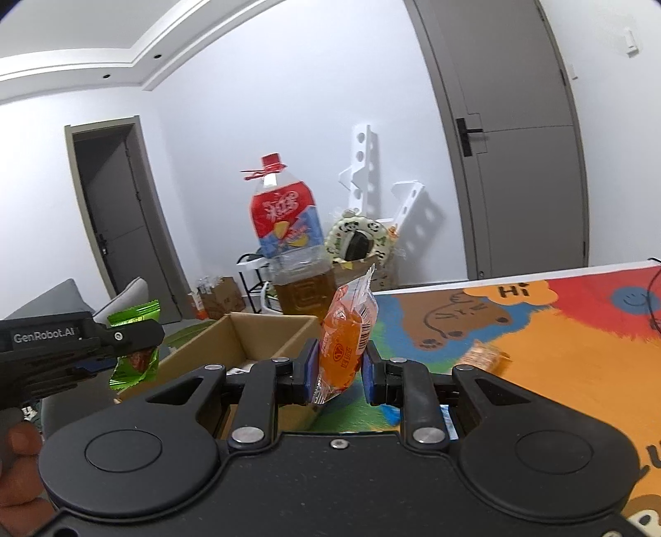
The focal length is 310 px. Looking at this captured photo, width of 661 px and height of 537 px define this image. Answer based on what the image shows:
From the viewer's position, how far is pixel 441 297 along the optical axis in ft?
1.654

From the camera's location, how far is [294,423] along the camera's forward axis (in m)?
0.264

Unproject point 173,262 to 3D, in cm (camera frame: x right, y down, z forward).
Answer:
(-152.6, -9.3, 254.8)

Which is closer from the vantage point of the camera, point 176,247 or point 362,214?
point 362,214

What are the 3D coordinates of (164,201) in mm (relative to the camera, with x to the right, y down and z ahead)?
(-1587, -646, 2431)

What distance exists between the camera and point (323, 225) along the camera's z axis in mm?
2075

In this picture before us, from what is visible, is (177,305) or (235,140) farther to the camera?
(177,305)

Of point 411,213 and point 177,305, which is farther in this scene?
point 177,305

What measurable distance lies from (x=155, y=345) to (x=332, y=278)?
1.211 feet

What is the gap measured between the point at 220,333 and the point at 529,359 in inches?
15.23

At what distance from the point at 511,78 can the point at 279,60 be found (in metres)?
1.505

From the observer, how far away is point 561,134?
1.326m

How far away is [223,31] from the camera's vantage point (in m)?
1.702

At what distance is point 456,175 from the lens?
1674 millimetres

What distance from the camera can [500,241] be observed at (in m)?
1.730

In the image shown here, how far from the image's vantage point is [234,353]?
39.4 cm

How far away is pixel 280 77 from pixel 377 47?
27.12 inches

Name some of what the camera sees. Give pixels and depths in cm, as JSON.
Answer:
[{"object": "orange plastic-wrapped snack", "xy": [345, 343], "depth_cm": 12.5}]
